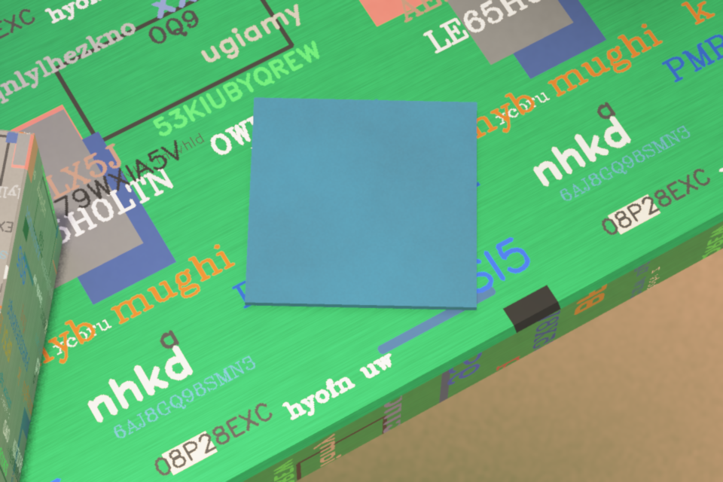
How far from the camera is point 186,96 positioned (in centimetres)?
77.5

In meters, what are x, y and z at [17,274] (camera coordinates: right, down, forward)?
(-0.099, 0.010, 0.681)

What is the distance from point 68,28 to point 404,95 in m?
0.11

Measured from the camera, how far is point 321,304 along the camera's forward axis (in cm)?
74.3

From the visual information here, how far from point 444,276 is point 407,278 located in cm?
1.2

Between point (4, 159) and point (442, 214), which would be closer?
point (4, 159)

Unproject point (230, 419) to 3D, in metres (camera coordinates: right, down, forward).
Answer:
(-0.040, 0.055, 0.728)

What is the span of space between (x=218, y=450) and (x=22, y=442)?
0.06 m

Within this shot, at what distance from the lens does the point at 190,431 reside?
0.73 meters

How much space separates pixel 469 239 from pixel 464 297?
0.067 feet

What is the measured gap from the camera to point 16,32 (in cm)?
78.5

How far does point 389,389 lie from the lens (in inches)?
28.85

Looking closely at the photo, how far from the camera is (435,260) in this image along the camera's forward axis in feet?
2.46

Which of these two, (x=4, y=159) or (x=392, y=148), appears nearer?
(x=4, y=159)

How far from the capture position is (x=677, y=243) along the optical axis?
2.480 ft

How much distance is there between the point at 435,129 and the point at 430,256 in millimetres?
45

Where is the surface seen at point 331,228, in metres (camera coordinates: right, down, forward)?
(-0.009, -0.004, 0.753)

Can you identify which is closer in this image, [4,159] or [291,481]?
[4,159]

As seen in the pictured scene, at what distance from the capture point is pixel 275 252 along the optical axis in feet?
2.46

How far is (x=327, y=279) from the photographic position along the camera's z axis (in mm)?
746

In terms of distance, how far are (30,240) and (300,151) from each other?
107 millimetres
